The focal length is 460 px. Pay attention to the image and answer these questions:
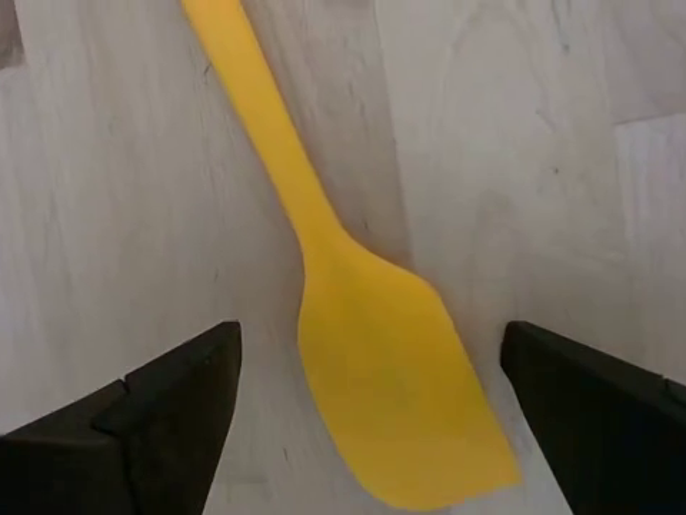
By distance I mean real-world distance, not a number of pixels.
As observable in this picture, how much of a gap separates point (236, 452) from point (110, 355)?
34 millimetres

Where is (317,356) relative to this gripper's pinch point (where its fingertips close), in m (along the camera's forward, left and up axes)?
(-0.015, 0.013, -0.001)

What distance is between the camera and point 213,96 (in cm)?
8.7

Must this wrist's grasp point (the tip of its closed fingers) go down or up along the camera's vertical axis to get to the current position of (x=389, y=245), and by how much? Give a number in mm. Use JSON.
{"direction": "up", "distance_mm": 21}

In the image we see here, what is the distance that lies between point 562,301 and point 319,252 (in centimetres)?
4.4

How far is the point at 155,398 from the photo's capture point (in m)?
0.066

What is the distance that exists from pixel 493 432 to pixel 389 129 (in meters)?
0.062

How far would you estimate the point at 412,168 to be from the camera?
0.084 metres

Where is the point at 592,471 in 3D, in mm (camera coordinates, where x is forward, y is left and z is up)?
(76, -41, -35)

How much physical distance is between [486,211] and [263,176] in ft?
0.136

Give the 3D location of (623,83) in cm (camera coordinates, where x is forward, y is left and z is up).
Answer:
(7.4, -4.5, 2.8)

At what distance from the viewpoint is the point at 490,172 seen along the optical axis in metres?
0.083

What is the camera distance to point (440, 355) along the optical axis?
9.0 centimetres

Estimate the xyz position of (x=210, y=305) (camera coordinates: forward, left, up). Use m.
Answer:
(0.093, 0.027, -0.010)

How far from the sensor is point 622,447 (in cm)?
6.9

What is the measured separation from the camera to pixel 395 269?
3.40 inches

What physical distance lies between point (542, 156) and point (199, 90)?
0.064 metres

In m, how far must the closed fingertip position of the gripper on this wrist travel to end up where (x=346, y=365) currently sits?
0.017

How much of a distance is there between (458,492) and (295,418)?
0.037 m

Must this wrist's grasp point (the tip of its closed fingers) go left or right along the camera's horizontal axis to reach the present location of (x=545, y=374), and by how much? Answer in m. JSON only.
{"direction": "right", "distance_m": 0.028}

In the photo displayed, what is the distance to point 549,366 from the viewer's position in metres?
0.081

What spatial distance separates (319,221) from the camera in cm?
8.6
